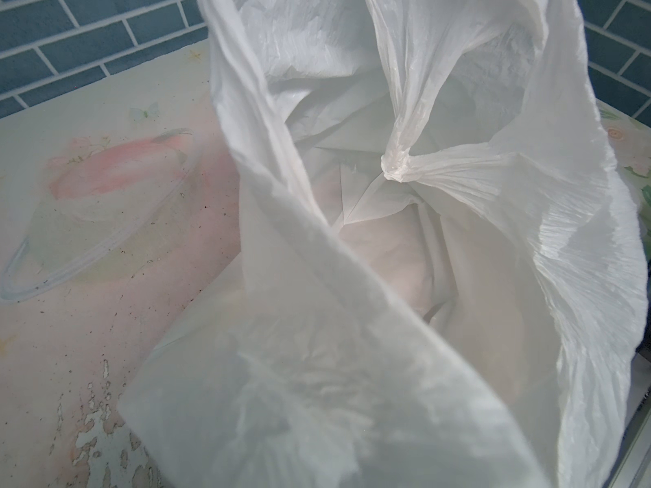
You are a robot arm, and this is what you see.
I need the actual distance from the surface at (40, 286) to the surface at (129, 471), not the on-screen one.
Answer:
20.6 centimeters
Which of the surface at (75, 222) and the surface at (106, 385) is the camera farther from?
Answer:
the surface at (75, 222)
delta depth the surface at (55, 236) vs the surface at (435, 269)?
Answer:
4.7 centimeters
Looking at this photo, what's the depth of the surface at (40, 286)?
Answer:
29.3 centimeters
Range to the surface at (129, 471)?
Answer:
21.5 centimeters
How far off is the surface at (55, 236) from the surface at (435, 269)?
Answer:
42.2 centimeters
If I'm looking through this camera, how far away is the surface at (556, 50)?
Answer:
11.6 centimeters
